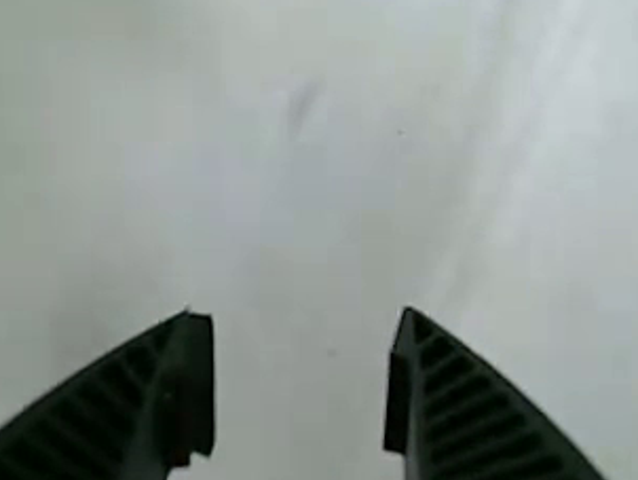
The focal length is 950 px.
Q1. How far off is the spot at column 121, row 282 from whoever took this picture, in cm? Tell me briefly.
A1. I'd estimate 20.0 centimetres.

Q2. 30 centimetres — is the spot at column 541, row 303 closer than that to the camera? (Y/N)
A2. Y.

Q3. Tell me the distance between the camera and the spot at column 161, row 144. I need it in cm. Tell me briefly.
A3. It's about 19.1 centimetres away.

Q4. What's the camera's distance to the spot at column 307, row 269, in cm? Tell me briefly.
A4. The depth is 19.5 centimetres.

